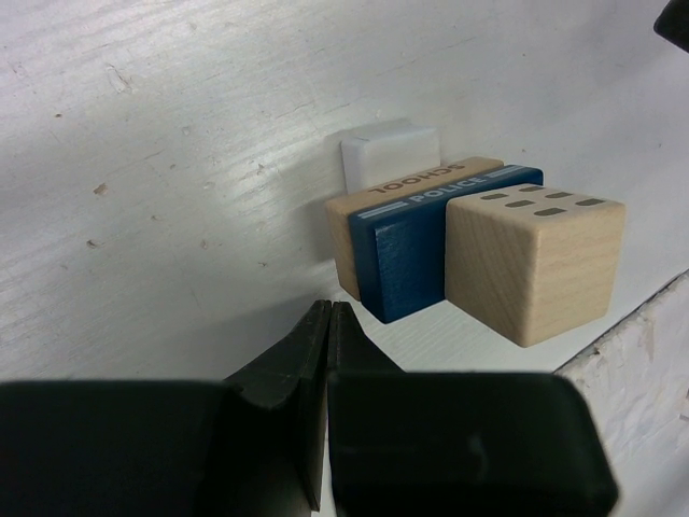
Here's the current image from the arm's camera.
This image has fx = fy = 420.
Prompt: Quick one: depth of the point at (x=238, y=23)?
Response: 11.1 centimetres

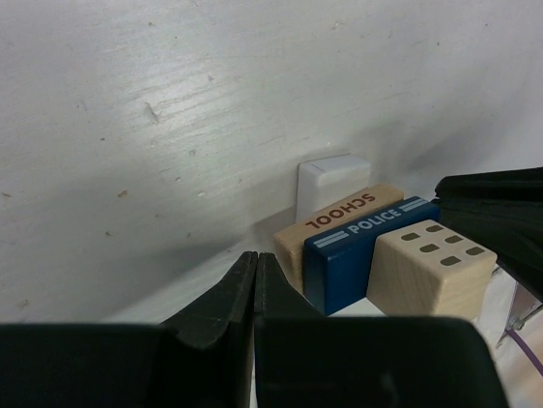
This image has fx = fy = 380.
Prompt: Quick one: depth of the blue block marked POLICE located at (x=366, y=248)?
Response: 14.5 centimetres

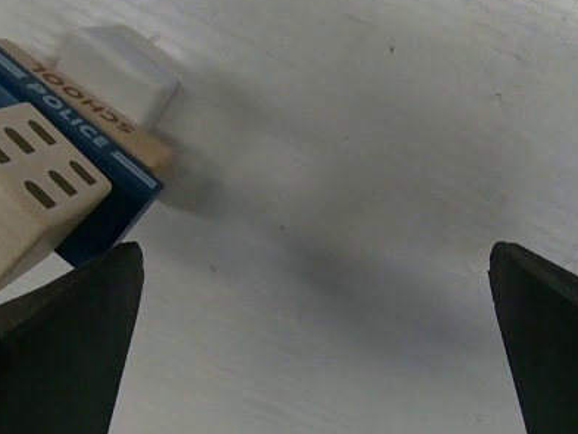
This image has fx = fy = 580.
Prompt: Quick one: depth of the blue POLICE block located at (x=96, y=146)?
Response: 14.5 centimetres

